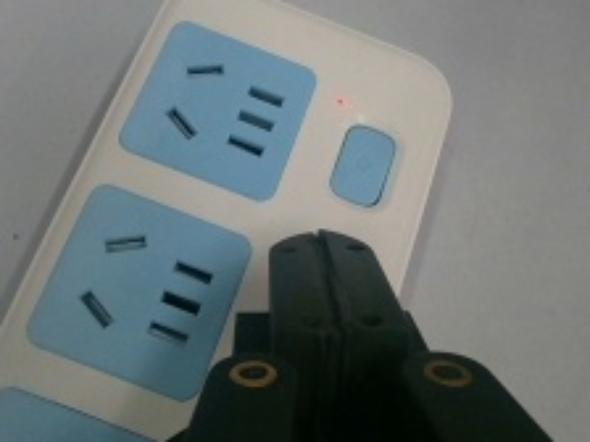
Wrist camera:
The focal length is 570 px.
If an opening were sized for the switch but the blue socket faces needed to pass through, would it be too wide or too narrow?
Too narrow
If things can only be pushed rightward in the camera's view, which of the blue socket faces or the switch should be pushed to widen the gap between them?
The switch
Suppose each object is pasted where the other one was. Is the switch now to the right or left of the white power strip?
Left
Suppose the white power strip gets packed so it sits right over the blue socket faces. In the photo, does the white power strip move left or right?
Right
